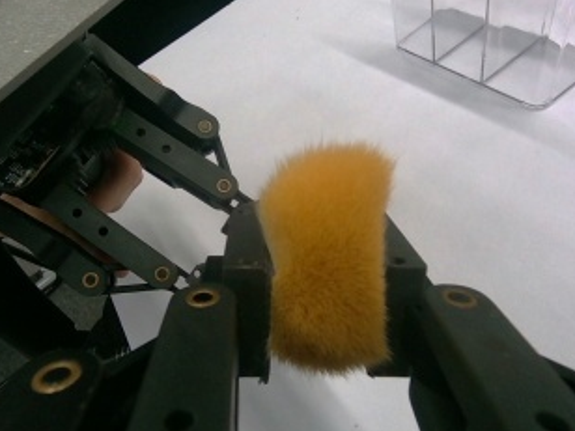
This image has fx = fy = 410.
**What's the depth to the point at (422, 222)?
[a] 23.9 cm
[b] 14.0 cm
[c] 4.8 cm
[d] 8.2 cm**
a

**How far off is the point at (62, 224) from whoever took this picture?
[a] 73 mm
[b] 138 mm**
b

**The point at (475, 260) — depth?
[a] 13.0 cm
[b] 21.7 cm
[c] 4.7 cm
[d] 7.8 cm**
b

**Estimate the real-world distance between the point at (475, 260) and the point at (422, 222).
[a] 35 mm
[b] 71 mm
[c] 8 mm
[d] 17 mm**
a

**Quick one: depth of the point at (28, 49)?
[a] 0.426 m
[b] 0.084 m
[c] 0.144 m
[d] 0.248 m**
b

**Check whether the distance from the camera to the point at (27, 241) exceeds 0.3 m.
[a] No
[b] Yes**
a

